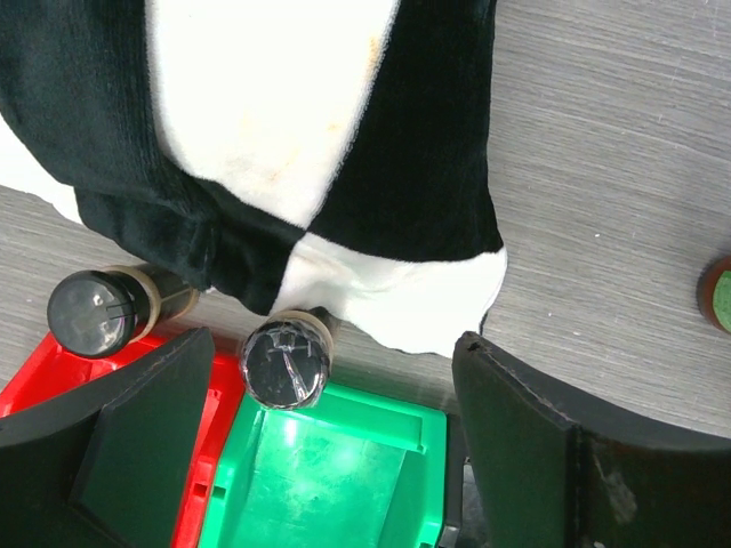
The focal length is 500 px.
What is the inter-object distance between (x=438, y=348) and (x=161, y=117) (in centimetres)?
20.4

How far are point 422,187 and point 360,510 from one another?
0.241 metres

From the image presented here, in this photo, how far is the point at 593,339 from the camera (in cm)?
32.9

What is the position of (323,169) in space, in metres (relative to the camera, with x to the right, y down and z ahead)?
(-0.015, -0.038, 0.181)

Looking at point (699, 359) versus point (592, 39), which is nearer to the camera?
point (592, 39)

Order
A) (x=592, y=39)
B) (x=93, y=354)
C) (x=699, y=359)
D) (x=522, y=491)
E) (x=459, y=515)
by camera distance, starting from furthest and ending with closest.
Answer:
(x=699, y=359) > (x=592, y=39) > (x=459, y=515) > (x=93, y=354) > (x=522, y=491)

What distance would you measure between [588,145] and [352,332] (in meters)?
0.189

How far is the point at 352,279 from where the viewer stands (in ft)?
0.780

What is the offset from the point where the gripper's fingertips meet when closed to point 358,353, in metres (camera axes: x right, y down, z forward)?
(0.006, 0.033, 0.178)

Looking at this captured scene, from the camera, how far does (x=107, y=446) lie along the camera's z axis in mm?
82

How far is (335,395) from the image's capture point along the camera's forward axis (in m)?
0.294

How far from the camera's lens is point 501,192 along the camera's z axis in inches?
12.49

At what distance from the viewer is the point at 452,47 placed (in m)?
0.180

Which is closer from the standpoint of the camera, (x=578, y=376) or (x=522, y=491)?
(x=522, y=491)

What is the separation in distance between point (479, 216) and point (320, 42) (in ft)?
0.395

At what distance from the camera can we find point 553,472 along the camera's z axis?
0.083 metres

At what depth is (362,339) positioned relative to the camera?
32.5 centimetres

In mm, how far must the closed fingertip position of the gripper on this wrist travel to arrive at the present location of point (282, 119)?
77

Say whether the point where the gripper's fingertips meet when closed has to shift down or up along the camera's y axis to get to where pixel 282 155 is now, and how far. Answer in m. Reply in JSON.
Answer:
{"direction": "up", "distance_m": 0.062}

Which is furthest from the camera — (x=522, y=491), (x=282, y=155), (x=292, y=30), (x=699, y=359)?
(x=699, y=359)

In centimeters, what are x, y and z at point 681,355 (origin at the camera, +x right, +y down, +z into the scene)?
(20.6, 5.4, 33.2)

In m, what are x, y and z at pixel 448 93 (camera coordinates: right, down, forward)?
(0.030, -0.067, 0.185)

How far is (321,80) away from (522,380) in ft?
0.376

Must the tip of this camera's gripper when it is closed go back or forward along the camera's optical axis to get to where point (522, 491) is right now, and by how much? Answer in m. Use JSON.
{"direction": "back", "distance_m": 0.053}

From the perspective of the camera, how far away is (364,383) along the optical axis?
0.329 m

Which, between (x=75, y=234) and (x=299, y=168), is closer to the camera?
(x=299, y=168)

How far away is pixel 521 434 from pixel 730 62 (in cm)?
32.9
